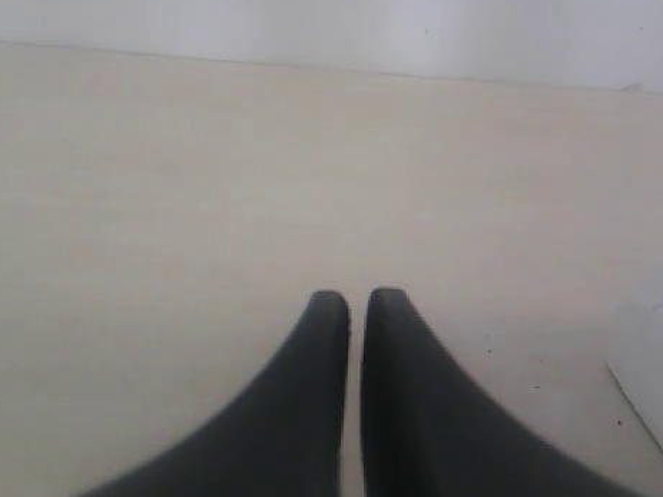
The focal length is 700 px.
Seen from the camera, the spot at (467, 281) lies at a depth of 15.7 in.
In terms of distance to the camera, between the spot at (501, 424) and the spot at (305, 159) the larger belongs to the spot at (305, 159).
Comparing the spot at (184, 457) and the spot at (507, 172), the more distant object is the spot at (507, 172).
